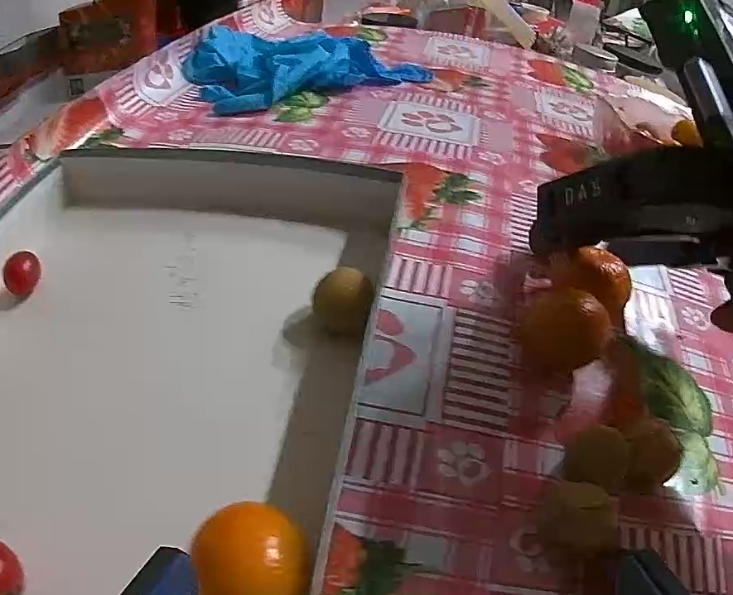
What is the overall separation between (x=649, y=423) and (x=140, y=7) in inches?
72.78

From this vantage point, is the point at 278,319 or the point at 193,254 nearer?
the point at 278,319

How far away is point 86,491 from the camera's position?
0.150 m

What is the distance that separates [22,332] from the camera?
202 millimetres

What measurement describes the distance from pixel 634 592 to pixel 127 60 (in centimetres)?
194.8

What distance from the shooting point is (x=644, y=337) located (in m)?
0.230

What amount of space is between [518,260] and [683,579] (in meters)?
0.177

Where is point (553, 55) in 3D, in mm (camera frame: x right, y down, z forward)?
(296, -422, 754)

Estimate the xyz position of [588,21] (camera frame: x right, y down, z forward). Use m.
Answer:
(0.376, -0.524, 0.770)

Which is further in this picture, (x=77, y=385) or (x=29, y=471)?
(x=77, y=385)

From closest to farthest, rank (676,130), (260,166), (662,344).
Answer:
(662,344) < (260,166) < (676,130)

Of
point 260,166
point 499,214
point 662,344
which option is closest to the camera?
point 662,344

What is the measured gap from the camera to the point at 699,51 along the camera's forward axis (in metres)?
0.130

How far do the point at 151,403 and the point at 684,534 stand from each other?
0.693 feet

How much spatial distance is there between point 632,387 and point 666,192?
0.109 m

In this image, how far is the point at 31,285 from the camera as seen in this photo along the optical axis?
217 mm

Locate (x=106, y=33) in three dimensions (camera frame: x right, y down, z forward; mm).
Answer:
(-905, -974, 1464)

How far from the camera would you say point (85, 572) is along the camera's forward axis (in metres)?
0.129

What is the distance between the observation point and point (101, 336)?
0.663 ft

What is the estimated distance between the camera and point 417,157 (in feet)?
1.113

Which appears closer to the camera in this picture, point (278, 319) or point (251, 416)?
point (251, 416)

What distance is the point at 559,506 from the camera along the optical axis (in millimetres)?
139

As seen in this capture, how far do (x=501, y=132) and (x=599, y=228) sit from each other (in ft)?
0.830
